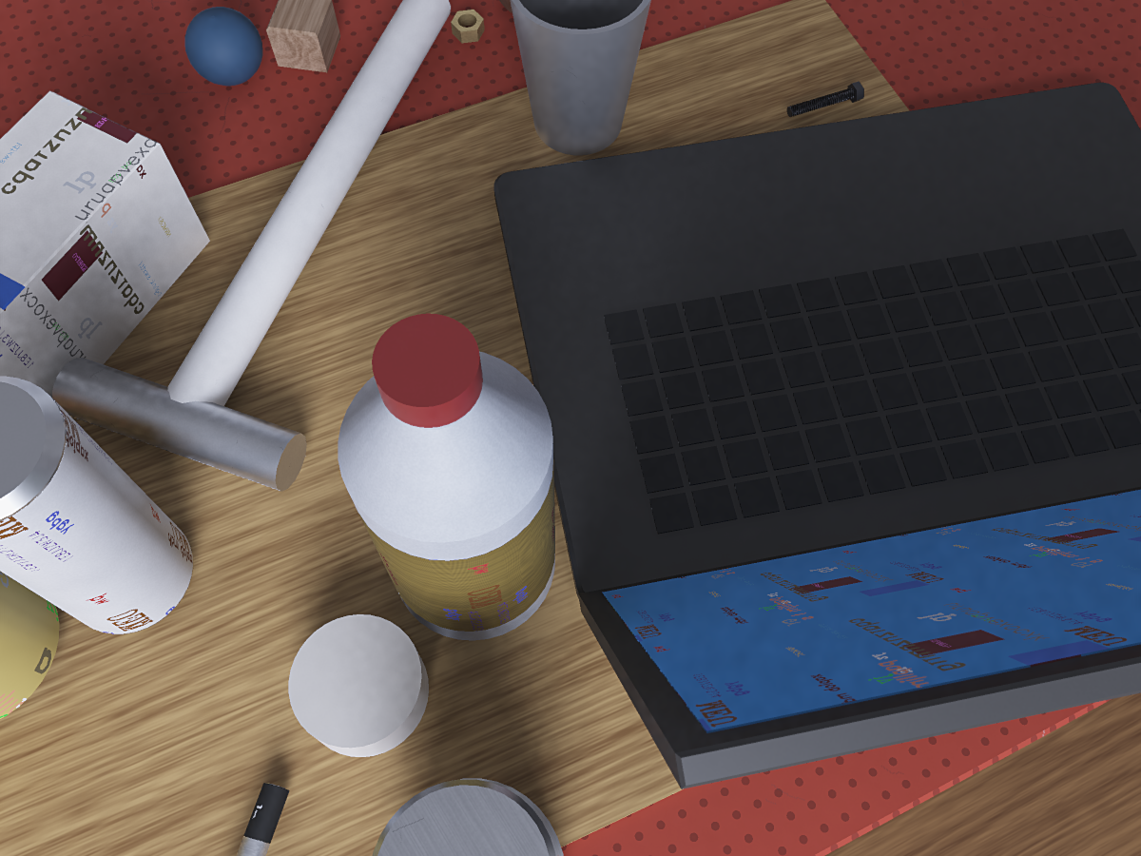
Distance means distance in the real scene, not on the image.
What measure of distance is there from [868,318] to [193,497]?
12.62 inches

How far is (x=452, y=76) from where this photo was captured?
0.570m

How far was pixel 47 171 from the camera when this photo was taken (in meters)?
0.443

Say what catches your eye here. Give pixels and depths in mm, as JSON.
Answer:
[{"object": "cap", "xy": [358, 686], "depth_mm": 397}, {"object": "can", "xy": [82, 521], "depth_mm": 344}]

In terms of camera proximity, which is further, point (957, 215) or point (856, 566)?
point (957, 215)

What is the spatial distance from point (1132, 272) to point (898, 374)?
0.134m

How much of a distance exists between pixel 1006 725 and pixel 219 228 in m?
0.432

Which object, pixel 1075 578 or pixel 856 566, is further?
pixel 856 566

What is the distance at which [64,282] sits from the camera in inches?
17.20

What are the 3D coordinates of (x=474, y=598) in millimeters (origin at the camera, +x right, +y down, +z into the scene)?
(-35, 62, 376)

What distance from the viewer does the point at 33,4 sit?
1.940 ft

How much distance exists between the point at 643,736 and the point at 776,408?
0.156 m

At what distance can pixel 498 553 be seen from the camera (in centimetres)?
34.1

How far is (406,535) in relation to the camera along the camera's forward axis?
0.319m

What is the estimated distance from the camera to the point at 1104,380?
0.470 meters

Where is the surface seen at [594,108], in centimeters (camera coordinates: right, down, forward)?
(1.2, -15.8, 50.7)

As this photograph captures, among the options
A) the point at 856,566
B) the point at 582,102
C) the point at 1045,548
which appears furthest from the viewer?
the point at 582,102

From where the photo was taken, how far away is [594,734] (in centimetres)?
41.3
